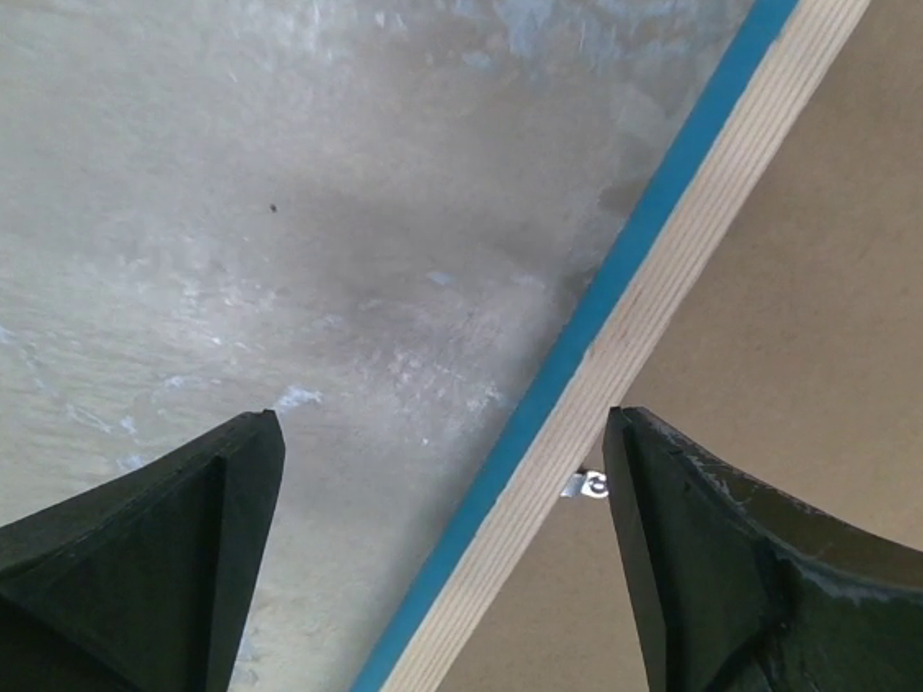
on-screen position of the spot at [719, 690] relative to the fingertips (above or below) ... below
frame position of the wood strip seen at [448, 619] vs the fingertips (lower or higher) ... lower
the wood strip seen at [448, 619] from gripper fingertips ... 8.8 centimeters
